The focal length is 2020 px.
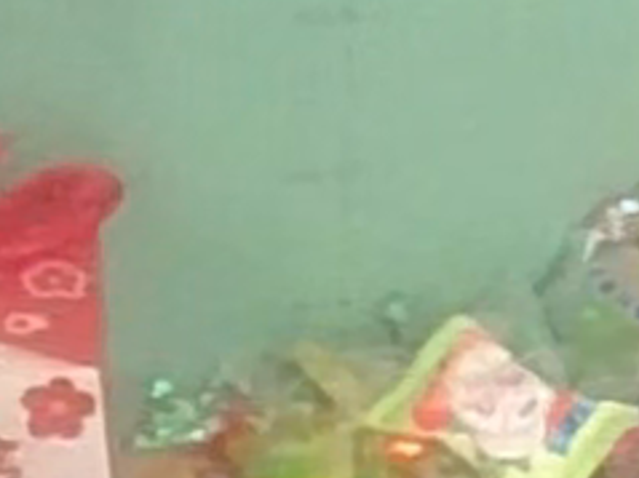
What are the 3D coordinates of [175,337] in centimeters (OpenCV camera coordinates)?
(-4.5, 3.1, 62.7)

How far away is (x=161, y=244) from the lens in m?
0.608

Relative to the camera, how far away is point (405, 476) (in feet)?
1.876

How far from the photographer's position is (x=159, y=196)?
598mm

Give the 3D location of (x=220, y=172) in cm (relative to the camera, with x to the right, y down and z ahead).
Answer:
(-2.9, -2.0, 59.6)

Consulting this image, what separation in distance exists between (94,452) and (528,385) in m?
0.120

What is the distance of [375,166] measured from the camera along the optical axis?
0.602 meters

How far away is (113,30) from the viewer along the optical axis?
56.4 cm

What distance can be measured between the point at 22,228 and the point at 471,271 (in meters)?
0.142

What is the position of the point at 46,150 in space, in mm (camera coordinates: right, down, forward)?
(-77, -25, 575)

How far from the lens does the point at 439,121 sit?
0.596 meters

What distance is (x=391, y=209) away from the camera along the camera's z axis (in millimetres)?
610

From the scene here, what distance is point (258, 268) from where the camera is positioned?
617 mm

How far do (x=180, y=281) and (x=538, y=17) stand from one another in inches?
5.31

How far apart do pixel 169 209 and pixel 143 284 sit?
0.028 metres

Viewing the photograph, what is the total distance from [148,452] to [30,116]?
12.1cm

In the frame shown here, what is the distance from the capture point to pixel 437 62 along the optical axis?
587mm

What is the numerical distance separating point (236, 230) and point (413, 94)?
0.068 metres
